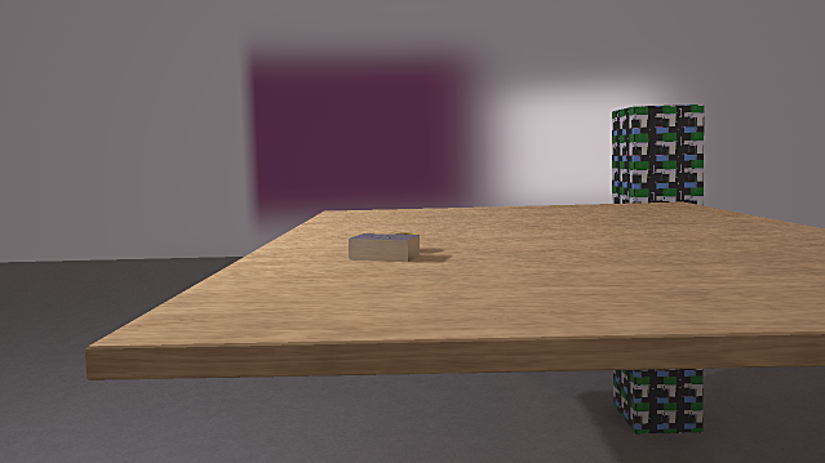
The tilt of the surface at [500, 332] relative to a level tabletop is 1°.
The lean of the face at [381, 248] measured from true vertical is 0°.
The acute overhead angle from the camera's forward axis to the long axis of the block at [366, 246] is 71°.
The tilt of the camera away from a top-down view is 82°.
